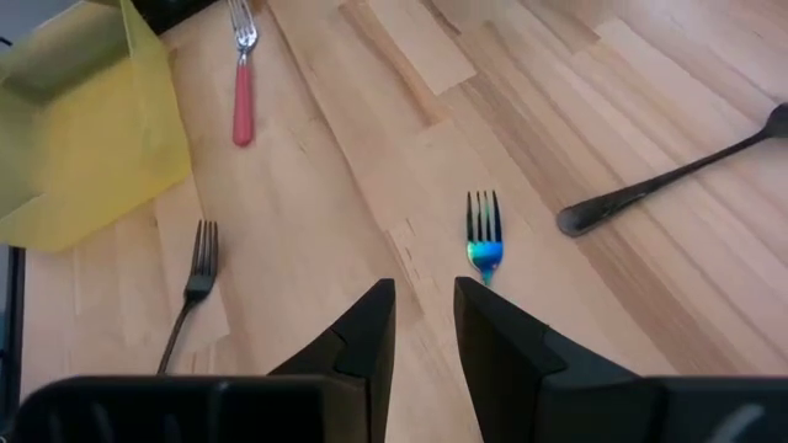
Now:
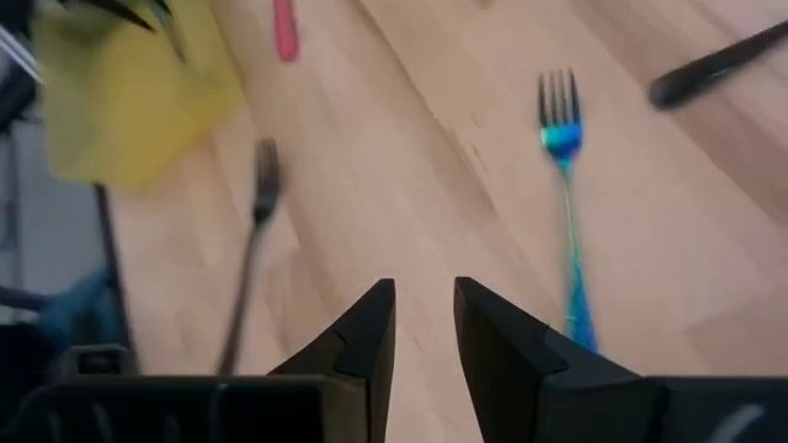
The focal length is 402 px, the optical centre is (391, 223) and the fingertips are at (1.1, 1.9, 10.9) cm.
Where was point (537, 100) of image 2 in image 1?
[466, 216]
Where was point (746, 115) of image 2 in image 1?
[632, 249]
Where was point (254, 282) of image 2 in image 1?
[175, 365]
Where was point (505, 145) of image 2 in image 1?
[435, 253]
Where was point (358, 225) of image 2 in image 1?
[291, 315]
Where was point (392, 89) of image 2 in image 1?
[337, 186]
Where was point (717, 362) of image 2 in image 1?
out of view
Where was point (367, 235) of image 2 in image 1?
[298, 326]
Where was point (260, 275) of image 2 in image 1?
[183, 359]
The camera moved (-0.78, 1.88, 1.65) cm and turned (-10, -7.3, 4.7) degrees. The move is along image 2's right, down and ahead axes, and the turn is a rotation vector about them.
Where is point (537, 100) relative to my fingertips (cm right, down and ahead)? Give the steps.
Match in image 1: (466, 216)
Lens distortion: small
Without the rotation = (466, 216) rotated by (10, 7.3, -4.7) degrees = (519, 135)
Parallax in y = 135 − 100 = 35 px
Pixels from centre = 135 − 223 = -88 px
Depth = (focal length × move down − pixels from centre × move ahead) / parallax = (402 × 1.88 − (-88) × 1.65) / 35 = (755.76 − (-145.2)) / 35 = 900.96 / 35 = 25.7 cm
Right of the camera ≈ 9.4 cm
Down from the camera ≈ -8.0 cm
From the fingertips = (right, down, depth) − fingertips = (9.4, -8.0, 25.7) − (1.1, 1.9, 10.9) = (8.3, -9.9, 14.8) cm
Would the fingertips close on that exact spot? no
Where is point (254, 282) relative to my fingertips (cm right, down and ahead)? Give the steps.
Match in image 1: (175, 365)
Lens distortion: small, but the shift is too small to rely on once the turn is undone
Depth by eye ≈ 32.2 cm
Right of the camera = (x − centre x) × depth / focal length = (254 − 391) × 32.2 / 402 = -11.0 cm
Down from the camera = (y − centre y) × depth / focal length = (282 − 223) × 32.2 / 402 = 4.7 cm
From the fingertips = (right, down, depth) − fingertips = (-11.0, 4.7, 32.2) − (1.1, 1.9, 10.9) = (-12.1, 2.8, 21.3) cm
Would the fingertips close on that exact spot? no
